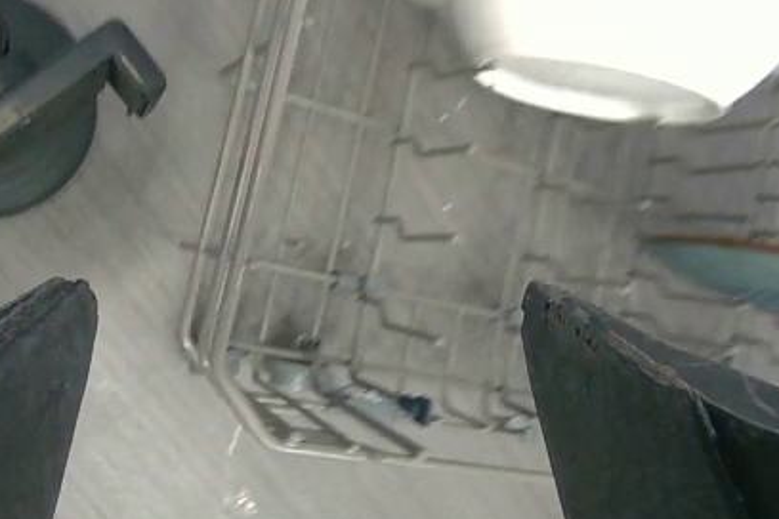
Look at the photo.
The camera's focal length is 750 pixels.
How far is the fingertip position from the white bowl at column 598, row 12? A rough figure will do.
8 inches
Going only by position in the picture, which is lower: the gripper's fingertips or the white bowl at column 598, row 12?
the gripper's fingertips
